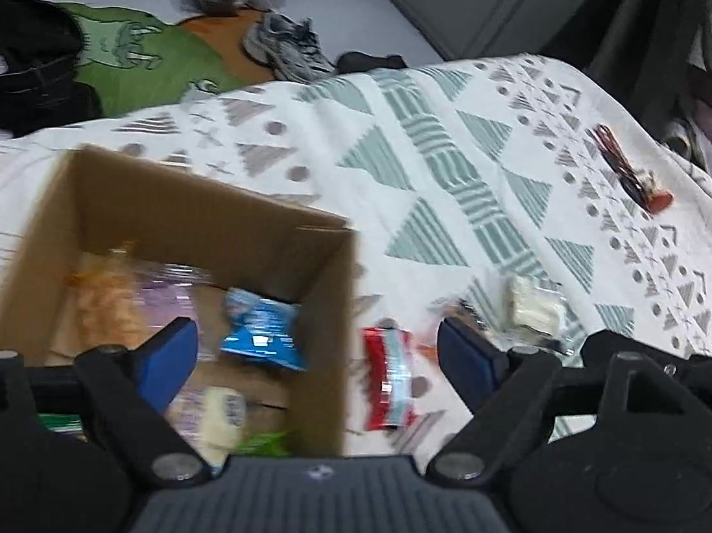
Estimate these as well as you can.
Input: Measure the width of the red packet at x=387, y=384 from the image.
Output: 29mm
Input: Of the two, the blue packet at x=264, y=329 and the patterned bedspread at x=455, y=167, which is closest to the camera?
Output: the blue packet
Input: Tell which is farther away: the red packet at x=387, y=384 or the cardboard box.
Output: the red packet
